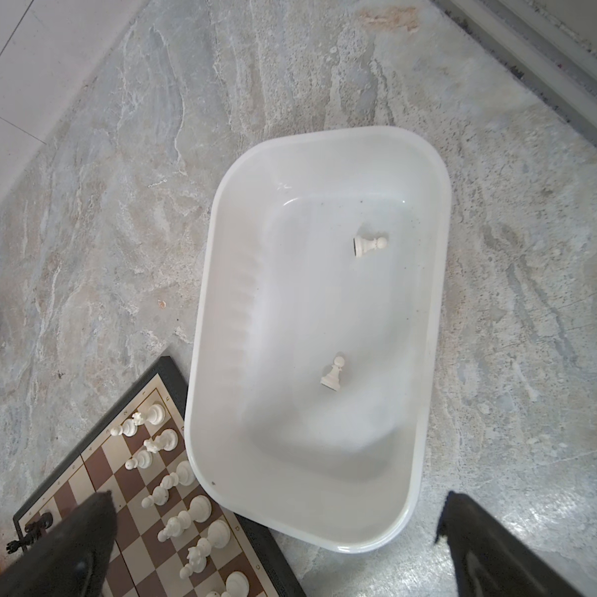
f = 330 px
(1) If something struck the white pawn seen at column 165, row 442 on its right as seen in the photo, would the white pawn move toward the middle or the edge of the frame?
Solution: The edge
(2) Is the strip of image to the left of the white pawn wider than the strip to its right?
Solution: No
